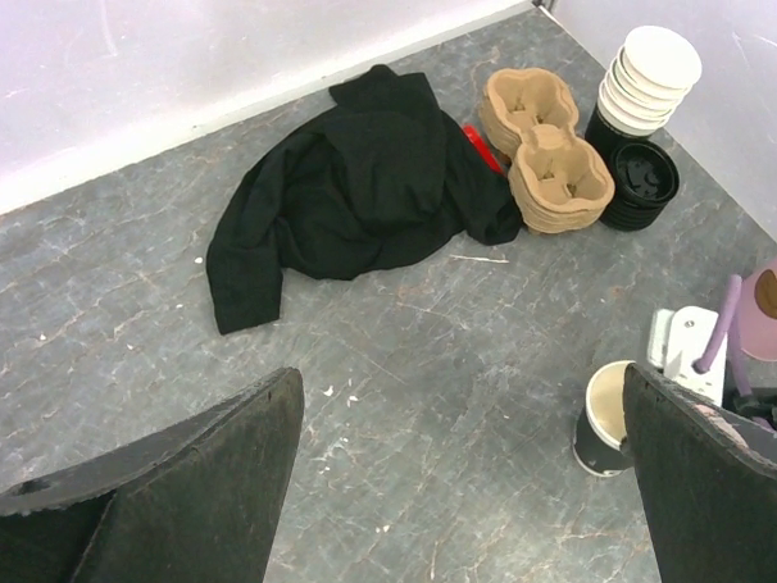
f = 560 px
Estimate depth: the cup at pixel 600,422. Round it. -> It's roughly 19 inches from the lens.
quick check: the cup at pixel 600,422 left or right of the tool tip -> Right, that's it.
